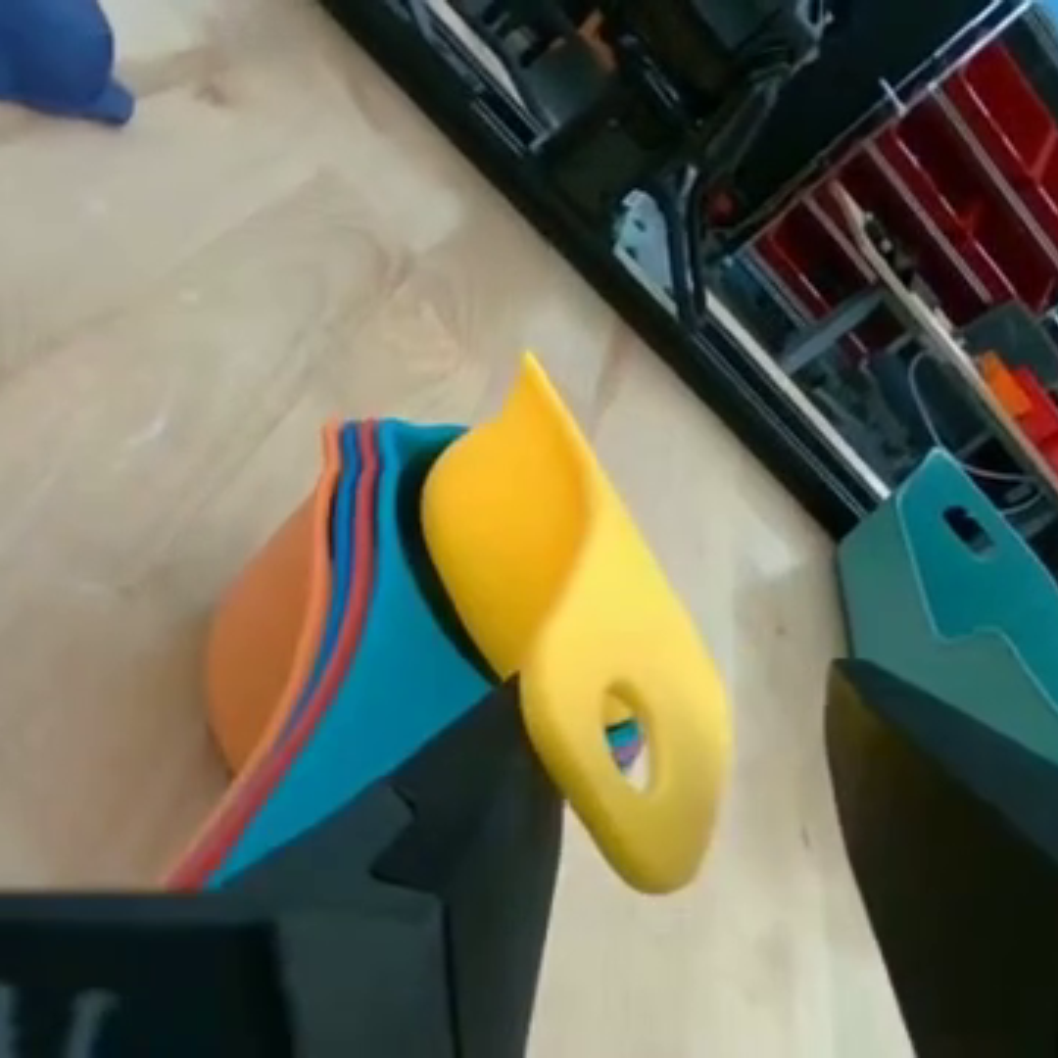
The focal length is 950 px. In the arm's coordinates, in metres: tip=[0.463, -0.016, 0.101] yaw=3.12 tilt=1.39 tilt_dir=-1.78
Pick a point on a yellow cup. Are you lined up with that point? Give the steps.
Yellow cup: pixel (571, 636)
Where the gripper would land if it went straight down: (669, 713)
Error right in the image ≈ -0.017 m
Error up in the image ≈ 0.000 m
Image right, in the arm's axes = (cos(yaw), sin(yaw)) = (cos(3.12), sin(3.12)) = (-1.000, 0.022)
Image up, in the arm's axes = (-sin(yaw), cos(yaw)) = (-0.022, -1.000)
Move = error right * image right + error up * image up = -0.017 * (-1.000, 0.022) + 0.000 * (-0.022, -1.000) = (0.017, 0.000) m
New position = tip + move = (0.463, -0.016) + (0.017, 0.000) = (0.480, -0.016) m
Length of the move = sqrt(0.017^2 + 0.000^2) = 0.017 m
Lined up (within 0.02 m)? 0.017 < 0.02, so yes
